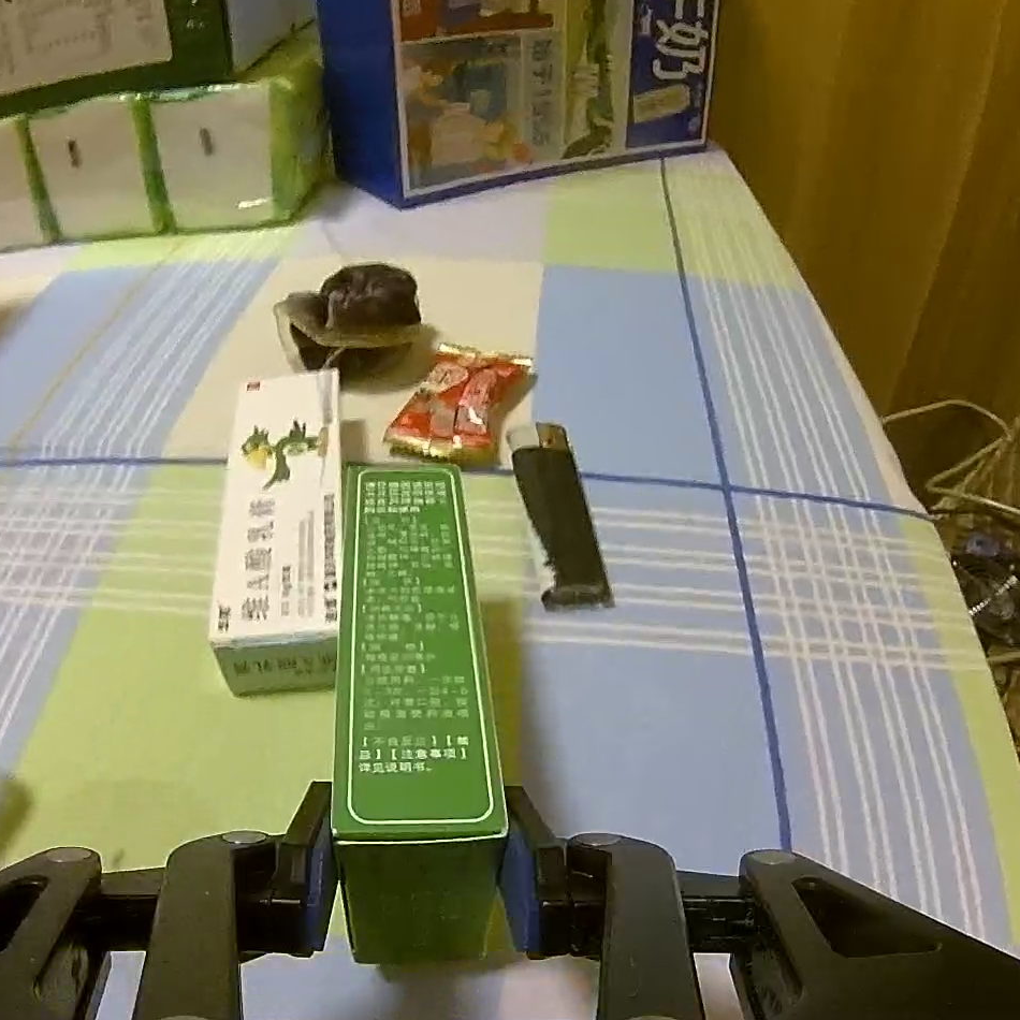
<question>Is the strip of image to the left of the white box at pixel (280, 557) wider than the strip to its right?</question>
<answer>no</answer>
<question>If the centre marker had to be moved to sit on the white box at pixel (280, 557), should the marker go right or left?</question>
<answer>left</answer>
